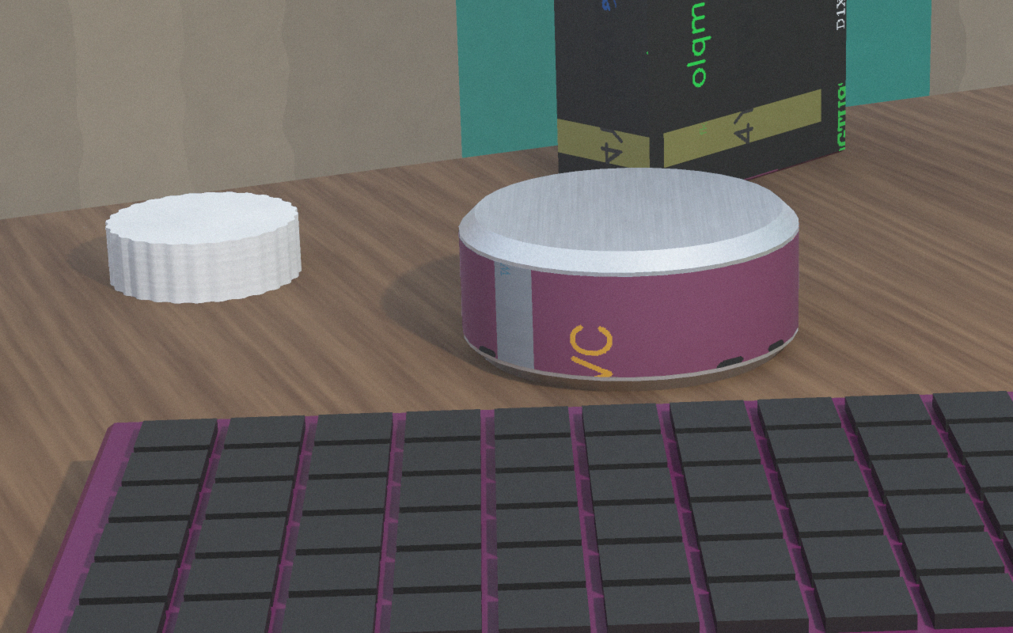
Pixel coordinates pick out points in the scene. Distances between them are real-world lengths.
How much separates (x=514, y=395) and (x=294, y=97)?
3.439m

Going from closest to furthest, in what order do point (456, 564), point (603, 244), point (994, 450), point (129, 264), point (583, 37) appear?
point (456, 564) < point (994, 450) < point (603, 244) < point (129, 264) < point (583, 37)

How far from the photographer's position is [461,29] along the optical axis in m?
2.250

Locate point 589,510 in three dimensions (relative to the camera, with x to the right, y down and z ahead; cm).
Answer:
(1.6, 3.8, 49.0)

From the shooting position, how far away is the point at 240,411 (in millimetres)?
591

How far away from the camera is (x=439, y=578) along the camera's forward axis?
1.489 ft

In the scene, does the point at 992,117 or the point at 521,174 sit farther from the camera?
the point at 992,117

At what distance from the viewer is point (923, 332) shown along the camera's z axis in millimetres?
630

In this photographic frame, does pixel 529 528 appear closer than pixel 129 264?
Yes

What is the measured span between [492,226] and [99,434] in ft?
0.354

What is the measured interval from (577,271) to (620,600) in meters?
0.155

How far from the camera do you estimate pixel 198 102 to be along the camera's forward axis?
396.1 centimetres

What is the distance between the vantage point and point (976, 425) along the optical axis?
0.519m

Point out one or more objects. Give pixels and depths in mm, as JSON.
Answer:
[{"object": "can", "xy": [629, 278], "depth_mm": 582}]

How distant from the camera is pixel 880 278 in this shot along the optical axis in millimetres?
675

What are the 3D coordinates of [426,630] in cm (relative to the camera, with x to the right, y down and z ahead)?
(-1.4, 5.5, 43.3)

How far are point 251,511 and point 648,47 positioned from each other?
28.4 centimetres

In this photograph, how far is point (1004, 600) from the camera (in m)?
0.437
